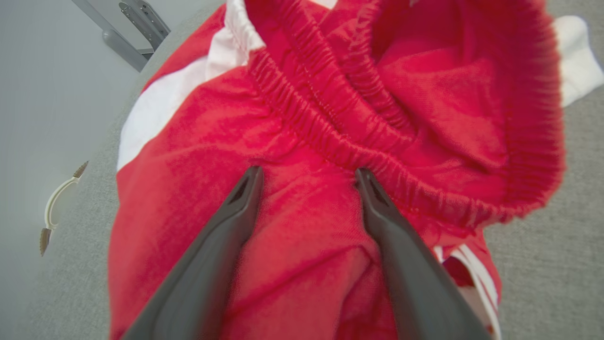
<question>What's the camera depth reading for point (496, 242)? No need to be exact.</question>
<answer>~9 cm.</answer>
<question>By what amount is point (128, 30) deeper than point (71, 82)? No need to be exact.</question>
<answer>~11 cm.</answer>
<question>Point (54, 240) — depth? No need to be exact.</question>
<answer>~17 cm.</answer>
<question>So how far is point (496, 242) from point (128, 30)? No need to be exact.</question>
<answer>~84 cm.</answer>
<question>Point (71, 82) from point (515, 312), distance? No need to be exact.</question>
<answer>~75 cm.</answer>
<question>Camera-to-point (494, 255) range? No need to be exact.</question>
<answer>~9 cm.</answer>
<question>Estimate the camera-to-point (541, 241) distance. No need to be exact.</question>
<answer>~9 cm.</answer>
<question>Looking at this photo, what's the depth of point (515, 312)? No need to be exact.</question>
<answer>~8 cm.</answer>
